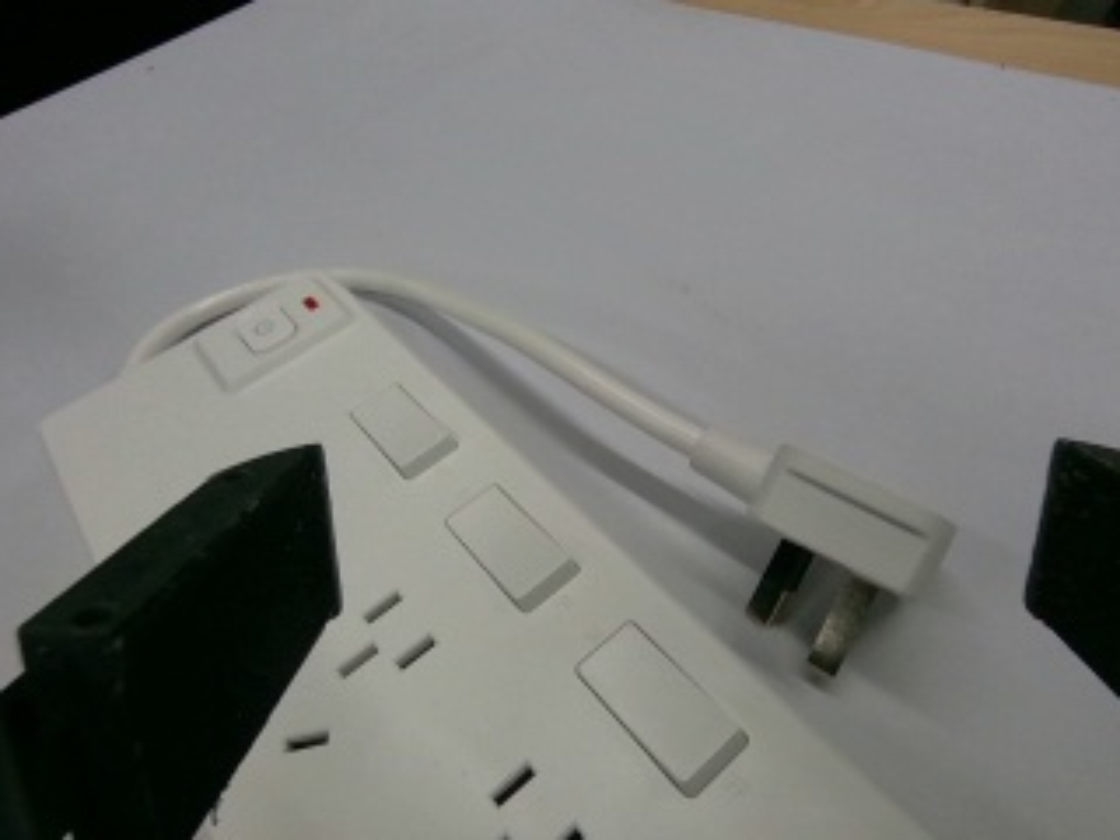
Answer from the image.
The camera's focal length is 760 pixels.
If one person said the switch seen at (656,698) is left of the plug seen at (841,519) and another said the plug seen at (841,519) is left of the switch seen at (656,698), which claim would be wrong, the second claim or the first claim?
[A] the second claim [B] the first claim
A
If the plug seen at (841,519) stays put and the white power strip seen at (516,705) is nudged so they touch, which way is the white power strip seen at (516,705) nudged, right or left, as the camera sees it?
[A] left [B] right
B
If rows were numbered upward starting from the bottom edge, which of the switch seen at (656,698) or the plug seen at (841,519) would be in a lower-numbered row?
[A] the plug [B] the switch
B
